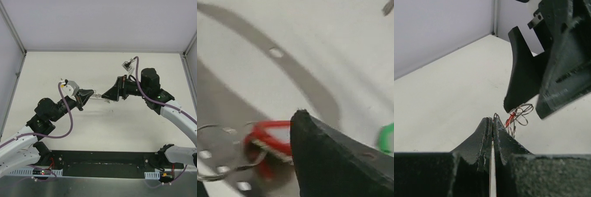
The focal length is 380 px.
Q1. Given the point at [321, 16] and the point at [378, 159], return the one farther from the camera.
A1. point at [321, 16]

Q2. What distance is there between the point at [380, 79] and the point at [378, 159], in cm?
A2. 29.0

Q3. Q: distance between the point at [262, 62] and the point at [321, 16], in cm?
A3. 8.6

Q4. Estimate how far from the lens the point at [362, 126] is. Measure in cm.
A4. 38.6

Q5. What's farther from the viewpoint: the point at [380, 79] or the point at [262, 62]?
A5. point at [262, 62]

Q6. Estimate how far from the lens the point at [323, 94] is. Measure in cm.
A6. 41.3

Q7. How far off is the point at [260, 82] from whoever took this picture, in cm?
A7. 45.7

